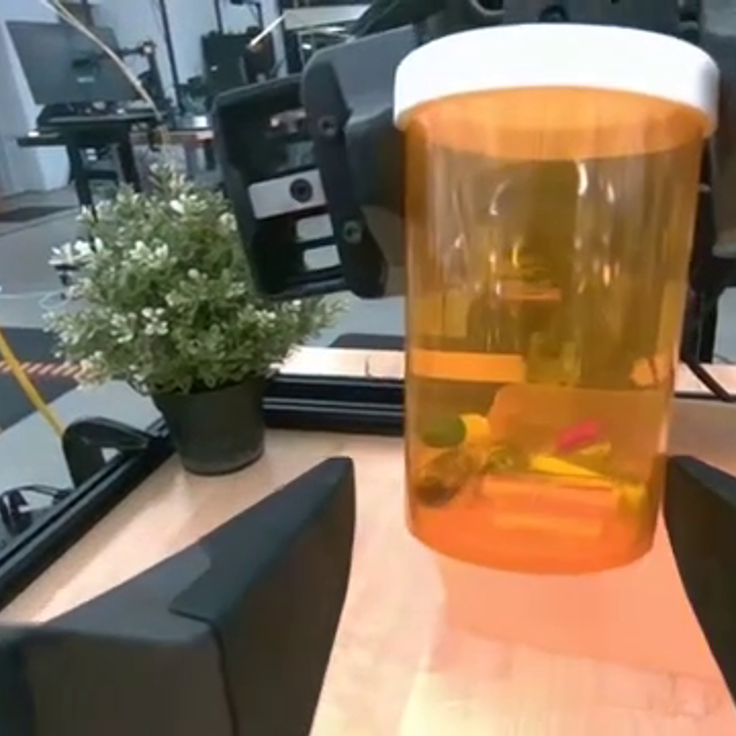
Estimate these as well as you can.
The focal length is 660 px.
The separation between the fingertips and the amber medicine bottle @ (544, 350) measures 3.4 cm.
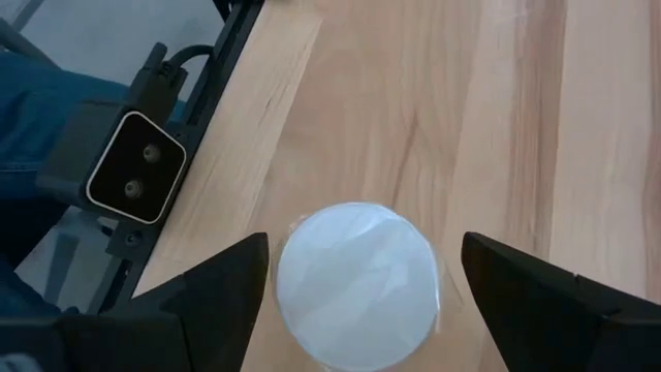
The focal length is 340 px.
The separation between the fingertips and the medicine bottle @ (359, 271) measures 2.0 cm.
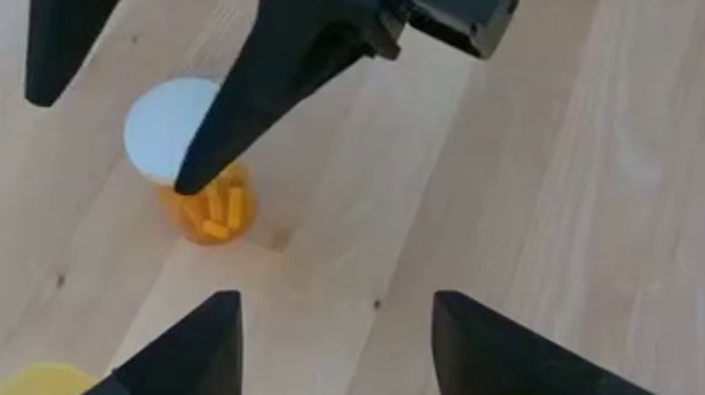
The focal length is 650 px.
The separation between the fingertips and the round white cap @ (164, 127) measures 14.8 cm.
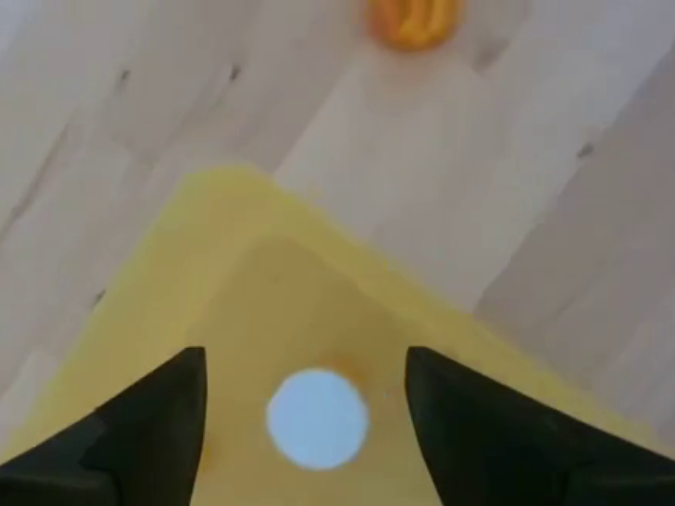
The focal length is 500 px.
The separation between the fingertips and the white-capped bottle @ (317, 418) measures 2.9 cm.
